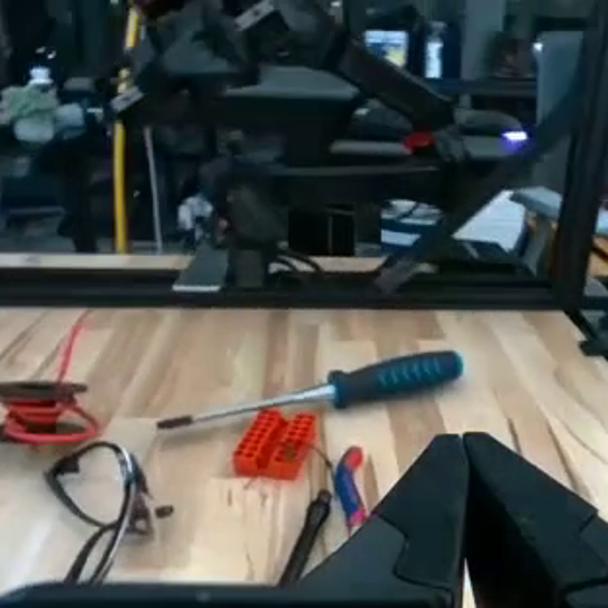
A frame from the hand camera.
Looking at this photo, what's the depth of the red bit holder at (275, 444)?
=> 467 mm.
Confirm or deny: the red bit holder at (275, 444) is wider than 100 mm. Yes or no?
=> No.
